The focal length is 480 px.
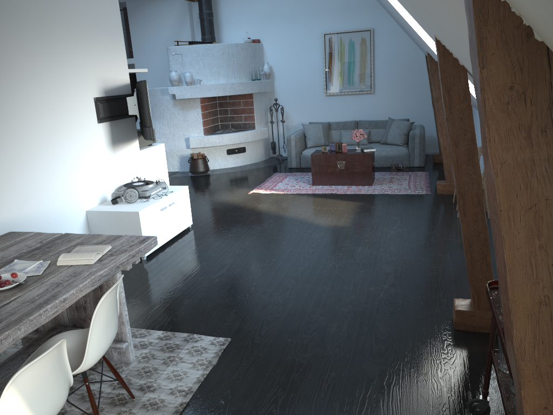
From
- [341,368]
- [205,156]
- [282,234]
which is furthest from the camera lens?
[205,156]

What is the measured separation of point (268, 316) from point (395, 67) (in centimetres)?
698

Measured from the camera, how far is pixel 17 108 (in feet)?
13.0

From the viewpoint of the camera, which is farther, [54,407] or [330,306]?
[330,306]

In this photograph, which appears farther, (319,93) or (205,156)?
(319,93)

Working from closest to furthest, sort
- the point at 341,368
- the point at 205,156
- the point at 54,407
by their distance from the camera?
the point at 54,407 < the point at 341,368 < the point at 205,156

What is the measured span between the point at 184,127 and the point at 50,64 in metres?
4.81

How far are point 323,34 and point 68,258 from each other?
7849 mm

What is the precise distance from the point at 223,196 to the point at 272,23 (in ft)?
14.0

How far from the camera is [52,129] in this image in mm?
4351

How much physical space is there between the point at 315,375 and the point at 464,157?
156 centimetres

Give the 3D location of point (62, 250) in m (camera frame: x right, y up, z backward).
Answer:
(-1.26, -0.26, -2.81)

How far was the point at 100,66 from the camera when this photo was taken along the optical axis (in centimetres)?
499

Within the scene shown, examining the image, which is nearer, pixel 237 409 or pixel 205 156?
pixel 237 409

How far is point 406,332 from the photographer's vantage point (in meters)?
3.18

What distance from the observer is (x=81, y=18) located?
4698 millimetres

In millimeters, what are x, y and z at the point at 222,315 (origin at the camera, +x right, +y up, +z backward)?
(-399, -805, -3558)

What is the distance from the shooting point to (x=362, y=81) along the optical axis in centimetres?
930

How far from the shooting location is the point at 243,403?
2591mm

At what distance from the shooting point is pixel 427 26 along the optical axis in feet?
9.23

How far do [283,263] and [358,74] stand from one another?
5931 mm

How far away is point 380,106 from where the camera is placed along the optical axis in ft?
30.7

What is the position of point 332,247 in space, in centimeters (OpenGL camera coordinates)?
(56, -40, -479)
